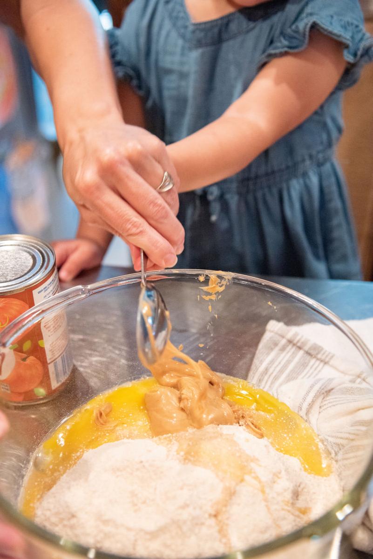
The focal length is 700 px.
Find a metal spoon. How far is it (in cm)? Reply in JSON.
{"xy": [151, 321], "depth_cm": 61.8}
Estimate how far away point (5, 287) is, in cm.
63.1
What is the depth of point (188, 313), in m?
0.756
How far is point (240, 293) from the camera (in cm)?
74.8
